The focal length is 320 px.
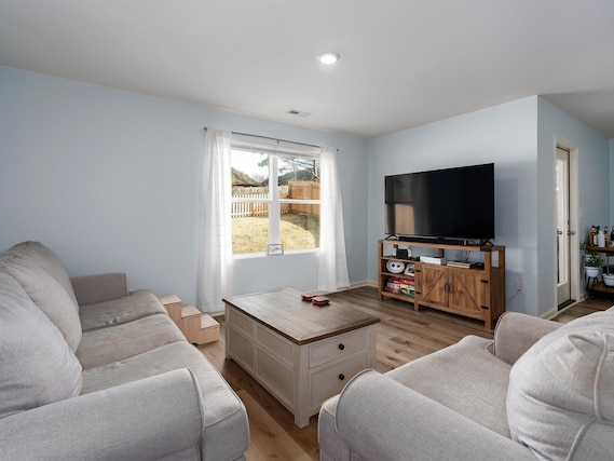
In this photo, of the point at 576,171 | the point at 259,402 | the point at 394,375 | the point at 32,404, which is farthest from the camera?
the point at 576,171

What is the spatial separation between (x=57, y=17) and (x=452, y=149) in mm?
4042

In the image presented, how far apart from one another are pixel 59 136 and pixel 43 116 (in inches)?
7.8

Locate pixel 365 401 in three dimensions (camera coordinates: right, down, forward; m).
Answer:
(0.18, 0.53, 0.99)

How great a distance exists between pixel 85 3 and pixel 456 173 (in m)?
3.59

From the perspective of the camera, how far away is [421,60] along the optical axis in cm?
260

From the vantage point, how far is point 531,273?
3444mm

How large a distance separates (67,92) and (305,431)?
3.46m

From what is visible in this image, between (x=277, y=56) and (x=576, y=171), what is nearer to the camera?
(x=277, y=56)

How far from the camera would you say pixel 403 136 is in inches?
186

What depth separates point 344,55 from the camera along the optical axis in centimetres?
252

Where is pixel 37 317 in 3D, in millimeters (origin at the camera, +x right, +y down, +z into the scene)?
(-1022, 331, 1223)

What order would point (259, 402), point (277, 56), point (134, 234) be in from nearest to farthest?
point (259, 402)
point (277, 56)
point (134, 234)

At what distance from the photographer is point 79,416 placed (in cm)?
93

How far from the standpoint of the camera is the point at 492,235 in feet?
11.2

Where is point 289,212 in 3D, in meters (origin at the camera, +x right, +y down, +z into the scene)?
(-0.24, -0.26, 4.53)

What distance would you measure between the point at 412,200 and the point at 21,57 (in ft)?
13.4

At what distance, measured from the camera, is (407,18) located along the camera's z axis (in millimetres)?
2052

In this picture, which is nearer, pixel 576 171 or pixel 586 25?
pixel 586 25

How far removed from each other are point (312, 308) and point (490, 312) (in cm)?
209

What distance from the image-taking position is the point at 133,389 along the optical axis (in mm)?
1036

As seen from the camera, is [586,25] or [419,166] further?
[419,166]

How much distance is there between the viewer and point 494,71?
2798 mm
